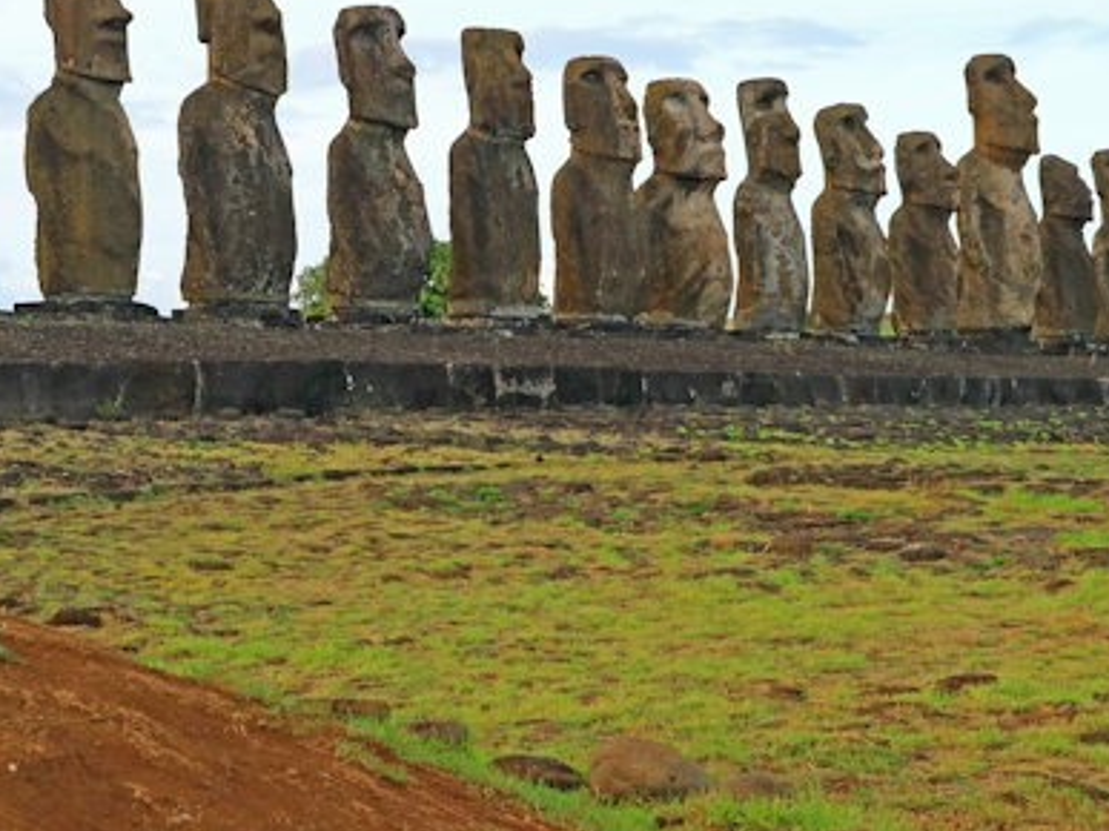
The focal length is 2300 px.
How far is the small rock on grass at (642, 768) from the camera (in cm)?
553.1
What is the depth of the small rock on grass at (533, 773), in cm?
551.6
